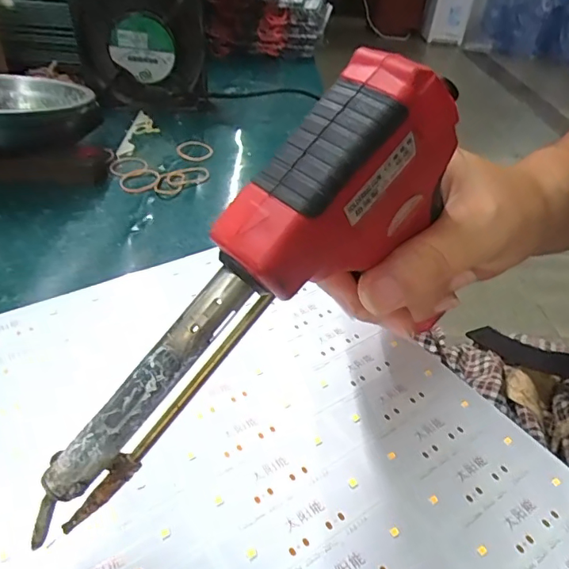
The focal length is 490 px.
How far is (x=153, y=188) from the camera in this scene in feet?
1.255

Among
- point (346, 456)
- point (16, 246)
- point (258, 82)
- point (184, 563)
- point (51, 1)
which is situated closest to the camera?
point (184, 563)

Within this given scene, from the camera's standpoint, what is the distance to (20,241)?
32.0cm

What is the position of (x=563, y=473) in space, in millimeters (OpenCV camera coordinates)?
(116, 79, 205)

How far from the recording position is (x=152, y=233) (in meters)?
0.339

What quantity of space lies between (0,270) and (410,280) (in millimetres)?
250

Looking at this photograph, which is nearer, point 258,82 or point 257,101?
point 257,101

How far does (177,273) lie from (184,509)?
0.145 metres

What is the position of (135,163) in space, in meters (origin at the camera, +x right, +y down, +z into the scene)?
(-0.126, -0.102, 0.415)

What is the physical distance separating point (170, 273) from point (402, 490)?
175mm

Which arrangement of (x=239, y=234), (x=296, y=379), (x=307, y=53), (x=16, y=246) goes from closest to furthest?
(x=239, y=234), (x=296, y=379), (x=16, y=246), (x=307, y=53)

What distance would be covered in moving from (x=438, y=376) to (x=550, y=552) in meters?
0.085

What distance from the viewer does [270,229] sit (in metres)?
0.139

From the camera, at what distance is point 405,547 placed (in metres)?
0.179

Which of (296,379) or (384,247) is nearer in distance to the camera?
(384,247)

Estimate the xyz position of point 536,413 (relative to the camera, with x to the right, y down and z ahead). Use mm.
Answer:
(159, 81, 311)

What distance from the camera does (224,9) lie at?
65.4 cm

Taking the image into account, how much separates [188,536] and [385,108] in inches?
6.25

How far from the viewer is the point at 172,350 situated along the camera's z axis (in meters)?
0.146

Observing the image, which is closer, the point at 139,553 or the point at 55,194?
the point at 139,553

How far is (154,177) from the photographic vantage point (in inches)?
15.70

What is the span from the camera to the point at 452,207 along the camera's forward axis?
0.635ft

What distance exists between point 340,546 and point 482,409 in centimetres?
9.5
